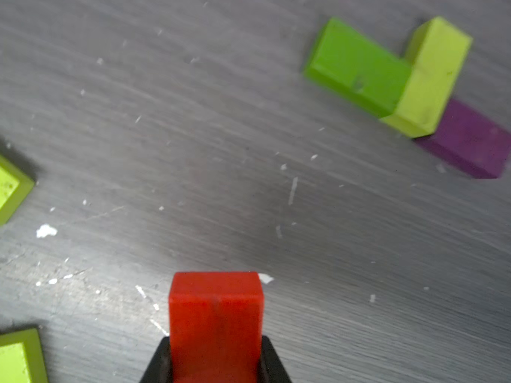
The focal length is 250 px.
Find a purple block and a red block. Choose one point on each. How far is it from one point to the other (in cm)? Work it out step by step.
Purple block: pixel (469, 141), depth ~ 15.6 cm
Red block: pixel (214, 300), depth ~ 7.1 cm
Offset in the image plane ~ 16.8 cm
Depth offset = 15.6 - 7.1 = 8.5 cm
Total distance = sqrt(offset in the image plane**2 + depth offset**2) = sqrt(16.8**2 + 8.5**2) = 18.8 cm
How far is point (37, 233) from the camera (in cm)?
14.4
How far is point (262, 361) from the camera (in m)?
0.078
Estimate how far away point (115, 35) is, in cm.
14.1
